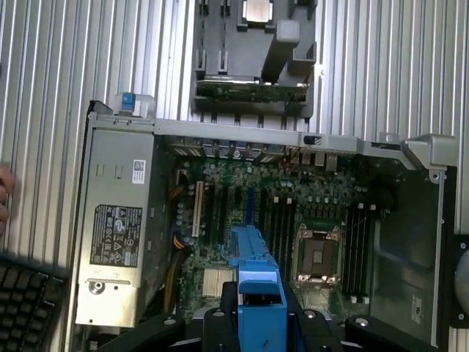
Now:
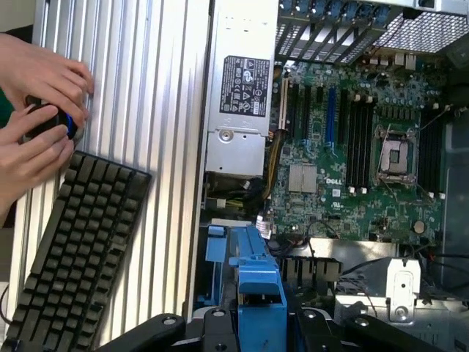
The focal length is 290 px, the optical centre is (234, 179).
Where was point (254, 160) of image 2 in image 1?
[125, 312]
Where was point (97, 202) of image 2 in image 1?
[7, 311]
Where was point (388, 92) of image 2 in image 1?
[312, 189]
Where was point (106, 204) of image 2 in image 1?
[16, 314]
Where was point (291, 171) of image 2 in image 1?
[206, 275]
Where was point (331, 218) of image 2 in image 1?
hidden
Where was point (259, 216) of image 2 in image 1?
hidden
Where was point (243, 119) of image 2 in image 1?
[114, 270]
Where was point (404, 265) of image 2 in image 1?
out of view
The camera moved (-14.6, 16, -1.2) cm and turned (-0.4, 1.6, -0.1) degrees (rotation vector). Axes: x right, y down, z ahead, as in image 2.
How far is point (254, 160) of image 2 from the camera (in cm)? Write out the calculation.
Same point in image 1: (125, 312)
Lens distortion: small
Without the rotation = (125, 312) rotated by (0.4, -1.6, 0.1) degrees = (116, 311)
Disparity in y = 311 - 160 = 151 px
Pixels from centre = 311 - 179 = 132 px
Depth = (focal length × move down - pixels from centre × move ahead) / disparity = (290 × 16 - 132 × (-1.2)) / 151 = (4640 - (-158.4)) / 151 = 4798.4 / 151 = 31.8 cm
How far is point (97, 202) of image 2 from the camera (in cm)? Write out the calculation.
Same point in image 1: (7, 311)
Lens distortion: small
Without the rotation = (7, 311) rotated by (0.4, -1.6, 0.1) degrees = (-6, 311)
Disparity in y = 311 - 202 = 109 px
Pixels from centre = 311 - 179 = 132 px
Depth = (focal length × move down - pixels from centre × move ahead) / disparity = (290 × 16 - 132 × (-1.2)) / 109 = (4640 - (-158.4)) / 109 = 4798.4 / 109 = 44.0 cm
